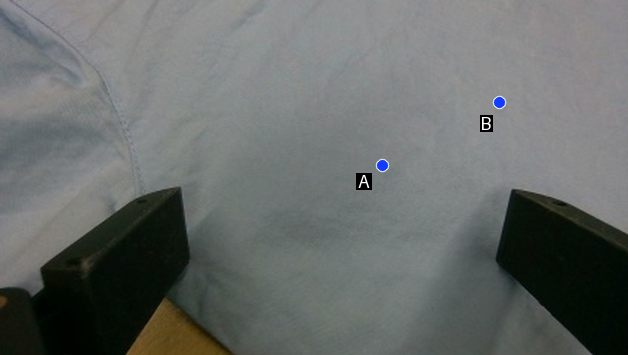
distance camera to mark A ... 4.9 in
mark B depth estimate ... 5.3 in
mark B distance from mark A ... 2.3 in
